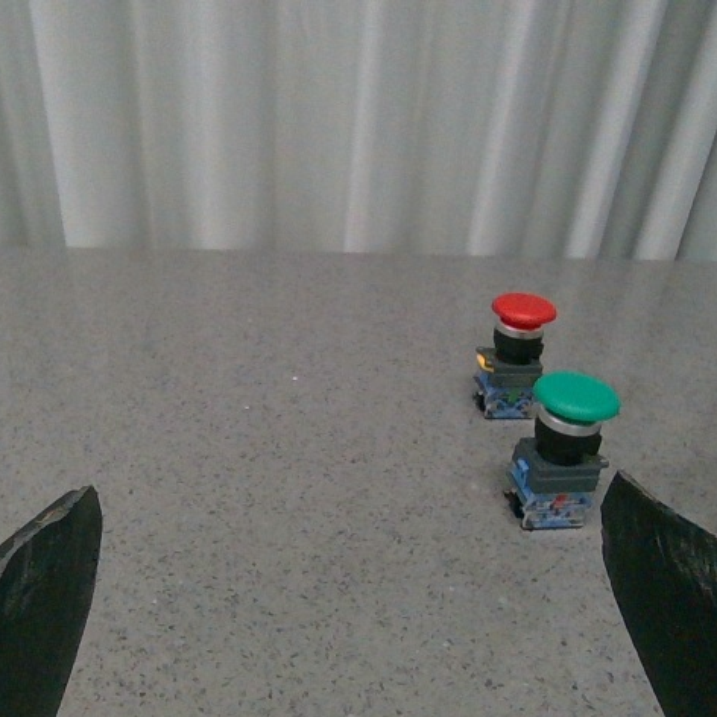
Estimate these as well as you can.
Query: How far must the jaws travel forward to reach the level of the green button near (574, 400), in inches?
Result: 6.0 in in the pointing direction.
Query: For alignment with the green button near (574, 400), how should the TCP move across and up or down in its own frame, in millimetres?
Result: The gripper should go 121 mm right and 80 mm down.
